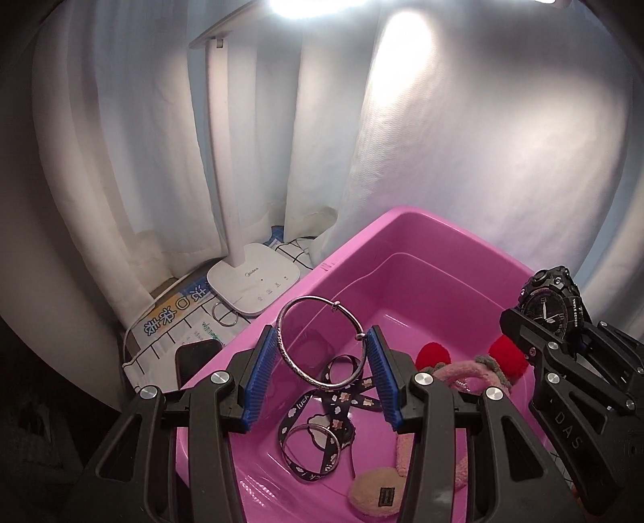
point [409, 146] observed depth (centimetres): 23
estimated depth of point [475, 168] (centimetres): 26
point [328, 237] depth (centimetres): 35
point [194, 147] vs point [449, 293] nearer camera: point [194, 147]
point [412, 423] compared to point [484, 119], nearer: point [412, 423]
estimated 3D distance, point [409, 146] to point [475, 168] (centimetres): 12
point [449, 293] / point [484, 119] distance (centimetres): 24
range point [412, 423] to point [328, 237] (centimetres): 30
